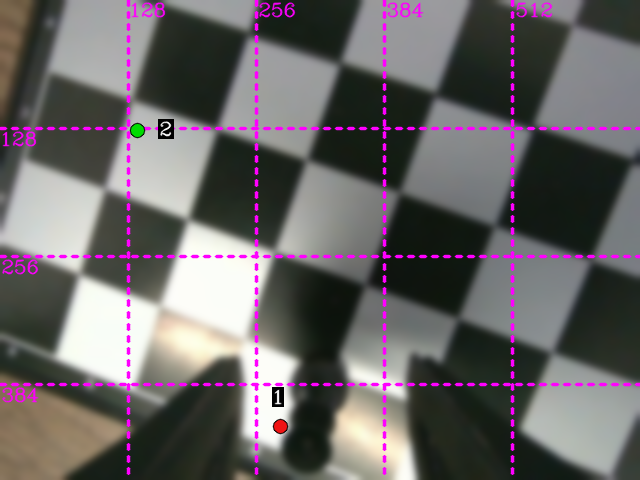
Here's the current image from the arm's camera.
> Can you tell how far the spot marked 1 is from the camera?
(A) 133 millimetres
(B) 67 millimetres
A
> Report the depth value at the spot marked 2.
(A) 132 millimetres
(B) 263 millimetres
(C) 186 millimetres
A
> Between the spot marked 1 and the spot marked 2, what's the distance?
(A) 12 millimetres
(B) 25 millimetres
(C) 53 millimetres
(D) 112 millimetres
D
